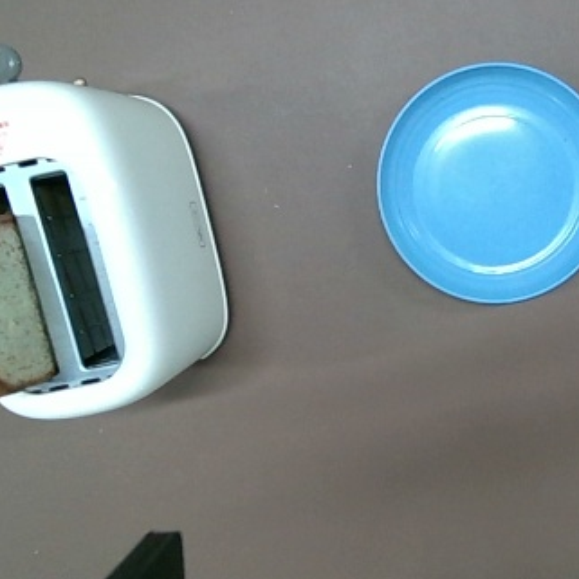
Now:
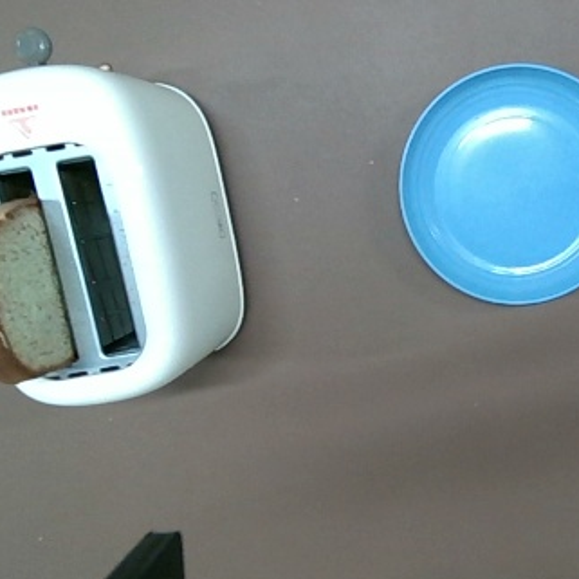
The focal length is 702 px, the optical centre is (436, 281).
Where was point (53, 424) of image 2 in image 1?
[40, 438]
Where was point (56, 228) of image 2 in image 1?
[32, 243]
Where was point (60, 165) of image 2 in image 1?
[33, 180]
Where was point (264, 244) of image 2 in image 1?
[246, 252]
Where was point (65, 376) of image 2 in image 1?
[46, 389]
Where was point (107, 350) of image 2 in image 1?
[87, 363]
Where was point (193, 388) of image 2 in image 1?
[180, 398]
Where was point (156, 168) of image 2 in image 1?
[129, 180]
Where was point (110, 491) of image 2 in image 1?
[103, 503]
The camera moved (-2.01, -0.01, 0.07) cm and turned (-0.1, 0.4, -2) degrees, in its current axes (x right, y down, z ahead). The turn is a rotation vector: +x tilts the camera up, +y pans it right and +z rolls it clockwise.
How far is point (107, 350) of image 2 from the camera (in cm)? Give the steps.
Match in image 1: (87, 363)
Lens distortion: small
Without the rotation = (87, 363) rotated by (0.1, -0.4, 2) degrees = (78, 350)
Shift in x = 78 − 107 = -29 px
Pixels from centre = 78 − 436 = -358 px
Depth = (focal length × move right − pixels from centre × move ahead) ÷ shift = (702 × (-2.01) − (-358) × 0.07) ÷ (-29) = (-1411.02 − (-25.06)) ÷ (-29) = -1385.96 ÷ (-29) = 47.8 cm
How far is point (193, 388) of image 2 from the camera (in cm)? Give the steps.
Match in image 1: (180, 398)
Lens distortion: small
Without the rotation = (180, 398) rotated by (0.1, -0.4, 2) degrees = (171, 388)
Shift in x = 171 − 193 = -22 px
Pixels from centre = 171 − 436 = -265 px
Depth = (focal length × move right − pixels from centre × move ahead) ÷ shift = (702 × (-2.01) − (-265) × 0.07) ÷ (-22) = (-1411.02 − (-18.55)) ÷ (-22) = -1392.47 ÷ (-22) = 63.3 cm
